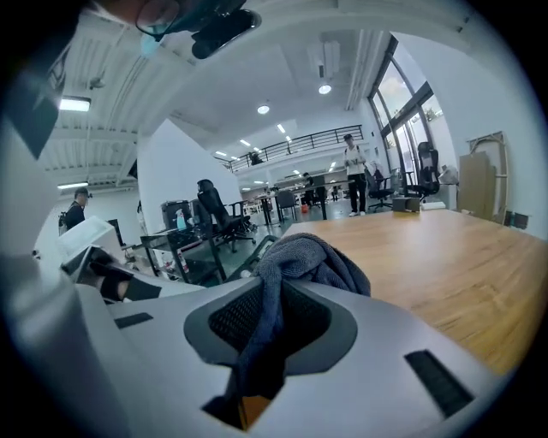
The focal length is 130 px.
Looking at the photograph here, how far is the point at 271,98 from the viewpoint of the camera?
14.618 feet

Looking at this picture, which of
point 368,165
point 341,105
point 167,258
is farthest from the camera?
point 341,105

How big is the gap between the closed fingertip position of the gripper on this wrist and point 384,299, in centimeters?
22.8

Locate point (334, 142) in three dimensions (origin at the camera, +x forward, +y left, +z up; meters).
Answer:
(5.426, -2.894, 3.584)

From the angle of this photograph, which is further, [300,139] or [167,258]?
[300,139]

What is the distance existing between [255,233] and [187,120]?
19.652 ft

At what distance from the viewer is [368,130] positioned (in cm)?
421.9

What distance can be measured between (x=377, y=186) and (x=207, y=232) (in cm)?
334.8

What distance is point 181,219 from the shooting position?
47.04 inches

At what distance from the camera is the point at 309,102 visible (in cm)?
470.6

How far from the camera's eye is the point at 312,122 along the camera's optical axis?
5.579 metres

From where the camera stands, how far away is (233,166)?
7.129 metres

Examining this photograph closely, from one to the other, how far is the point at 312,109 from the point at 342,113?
149.0cm

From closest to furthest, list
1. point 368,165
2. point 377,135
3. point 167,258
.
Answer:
point 167,258 < point 368,165 < point 377,135

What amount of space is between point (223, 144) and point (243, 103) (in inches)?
106.40

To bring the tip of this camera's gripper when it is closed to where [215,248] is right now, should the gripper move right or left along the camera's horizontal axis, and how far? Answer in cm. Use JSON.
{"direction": "left", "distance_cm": 67.8}

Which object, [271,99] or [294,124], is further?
[294,124]

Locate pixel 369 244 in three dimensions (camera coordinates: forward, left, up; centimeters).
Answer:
(37.7, -32.3, -9.5)

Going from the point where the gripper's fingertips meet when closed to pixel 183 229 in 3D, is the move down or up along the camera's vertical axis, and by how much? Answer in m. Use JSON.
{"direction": "down", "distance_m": 0.071}

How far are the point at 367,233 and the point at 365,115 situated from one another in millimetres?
6747

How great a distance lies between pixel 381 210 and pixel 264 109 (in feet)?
19.561

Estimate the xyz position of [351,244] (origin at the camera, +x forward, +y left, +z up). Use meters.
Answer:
(0.416, -0.274, -0.099)

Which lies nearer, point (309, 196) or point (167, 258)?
point (167, 258)

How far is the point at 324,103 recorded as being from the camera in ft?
15.352

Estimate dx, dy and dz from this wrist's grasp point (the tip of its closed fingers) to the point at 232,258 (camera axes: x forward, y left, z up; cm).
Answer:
(159.2, 57.5, -53.6)

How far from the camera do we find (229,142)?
21.149 feet

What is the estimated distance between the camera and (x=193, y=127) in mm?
4891
